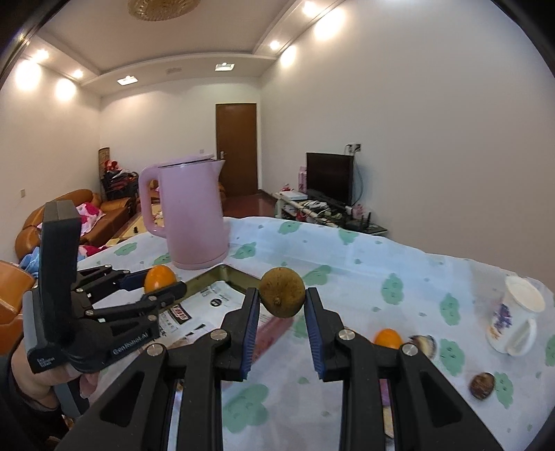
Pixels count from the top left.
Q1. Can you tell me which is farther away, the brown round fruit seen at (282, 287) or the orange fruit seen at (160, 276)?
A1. The orange fruit

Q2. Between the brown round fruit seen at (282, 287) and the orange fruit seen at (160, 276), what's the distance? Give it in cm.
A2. ~14.3 cm

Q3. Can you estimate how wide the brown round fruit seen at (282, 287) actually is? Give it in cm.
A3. ~2.4 cm

